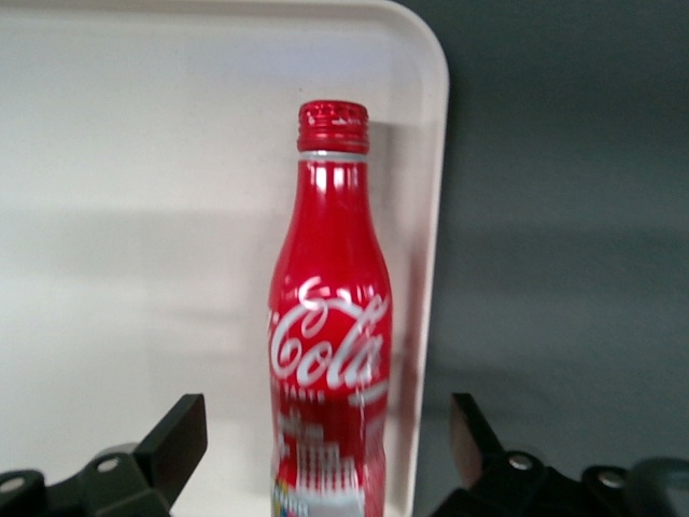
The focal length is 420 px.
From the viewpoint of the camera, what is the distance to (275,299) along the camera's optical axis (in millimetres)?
160

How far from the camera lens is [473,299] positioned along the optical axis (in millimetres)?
198

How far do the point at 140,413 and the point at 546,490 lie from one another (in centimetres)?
20.2

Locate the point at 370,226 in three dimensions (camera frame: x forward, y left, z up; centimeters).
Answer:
(16.4, -0.8, 1.3)

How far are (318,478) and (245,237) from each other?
110 mm

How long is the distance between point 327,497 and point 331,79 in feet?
0.581

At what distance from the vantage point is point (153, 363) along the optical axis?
0.212 m

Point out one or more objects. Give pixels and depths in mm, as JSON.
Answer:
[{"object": "tray", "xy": [130, 162], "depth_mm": 196}, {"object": "coke bottle", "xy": [328, 345], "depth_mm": 152}]

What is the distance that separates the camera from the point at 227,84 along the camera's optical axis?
18.8cm

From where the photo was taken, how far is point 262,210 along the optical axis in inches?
7.74

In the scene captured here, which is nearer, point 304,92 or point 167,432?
point 167,432

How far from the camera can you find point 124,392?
0.215 meters

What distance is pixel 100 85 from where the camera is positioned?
19.1 cm

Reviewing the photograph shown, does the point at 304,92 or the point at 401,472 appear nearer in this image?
the point at 304,92

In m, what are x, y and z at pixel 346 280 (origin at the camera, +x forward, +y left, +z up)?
(0.151, 0.001, -0.008)

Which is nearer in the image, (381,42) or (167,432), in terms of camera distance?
(167,432)

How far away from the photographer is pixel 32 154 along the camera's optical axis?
0.198 metres

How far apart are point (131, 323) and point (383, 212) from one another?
139mm
